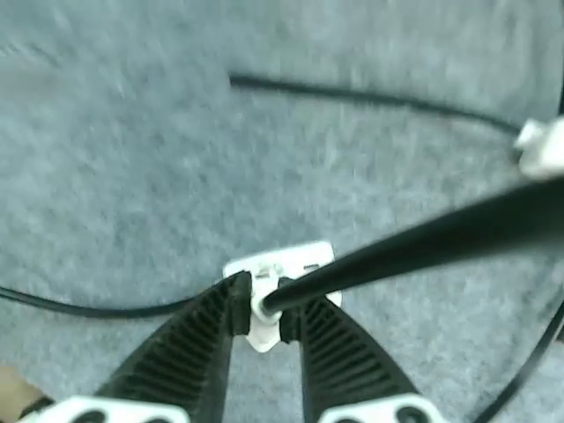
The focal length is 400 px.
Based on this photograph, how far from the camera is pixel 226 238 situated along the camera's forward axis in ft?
0.625

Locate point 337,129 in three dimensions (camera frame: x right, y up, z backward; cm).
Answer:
(2.1, 3.9, -18.5)

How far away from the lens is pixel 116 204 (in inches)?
7.71

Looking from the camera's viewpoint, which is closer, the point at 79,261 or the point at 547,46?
the point at 547,46

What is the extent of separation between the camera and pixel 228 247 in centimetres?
19.0

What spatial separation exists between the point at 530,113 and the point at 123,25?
0.194 m

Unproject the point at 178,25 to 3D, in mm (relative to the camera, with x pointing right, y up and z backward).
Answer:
(-55, 89, -191)

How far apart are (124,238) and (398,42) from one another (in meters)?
0.159

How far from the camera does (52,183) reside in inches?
7.84

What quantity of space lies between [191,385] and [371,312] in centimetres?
11.6

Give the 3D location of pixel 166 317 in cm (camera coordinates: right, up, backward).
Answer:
(-6.1, -5.1, -19.3)

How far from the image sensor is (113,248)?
196 millimetres

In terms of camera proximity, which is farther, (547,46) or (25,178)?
(25,178)

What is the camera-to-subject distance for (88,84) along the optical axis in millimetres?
196

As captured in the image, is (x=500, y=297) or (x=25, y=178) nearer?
(x=500, y=297)

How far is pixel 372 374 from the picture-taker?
85mm

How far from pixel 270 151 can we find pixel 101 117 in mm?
86

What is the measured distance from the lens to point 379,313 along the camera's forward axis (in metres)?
0.183

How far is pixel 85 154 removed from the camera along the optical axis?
0.197m
